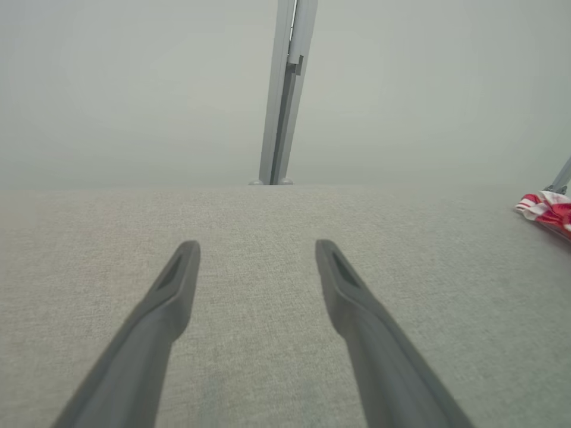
line length the surface at (344, 16) to the surface at (283, 179) (m) = 0.34
the surface at (344, 16) depth value (m) = 0.57
depth of the surface at (180, 262) (m) = 0.09
farther target (the surface at (523, 179), the surface at (283, 179)) = surface at (523, 179)
Distance (the surface at (512, 402), the surface at (180, 262)) (m) = 0.20
the surface at (428, 334) depth from viewpoint (m) = 0.19
Distance (the surface at (428, 334), the surface at (523, 179)) (m) = 1.01
depth to the surface at (142, 384) (m) = 0.06
